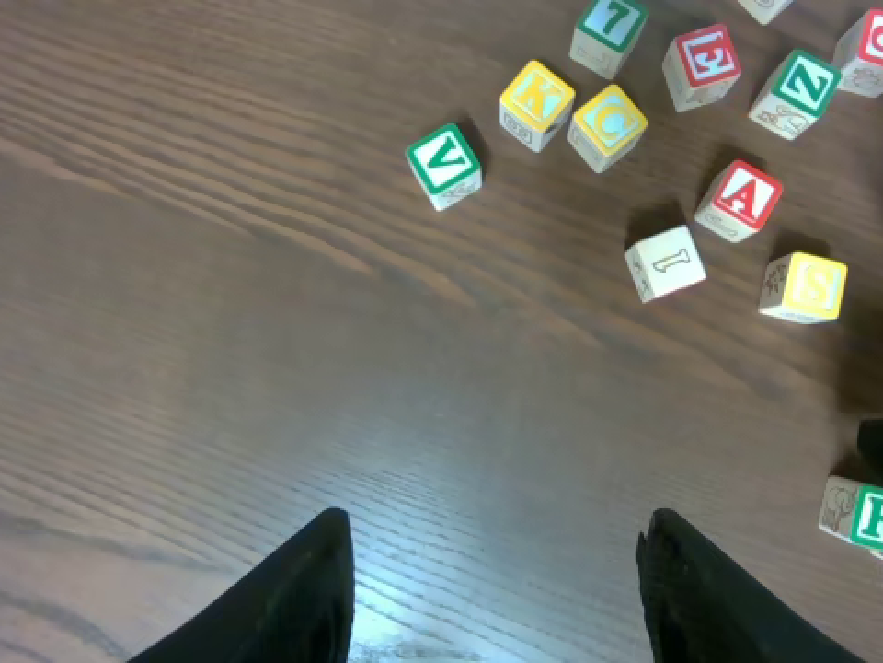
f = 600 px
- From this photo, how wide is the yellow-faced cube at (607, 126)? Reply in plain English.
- To grasp the yellow-faced cube at (607, 126), the gripper must open about 0.038 m.
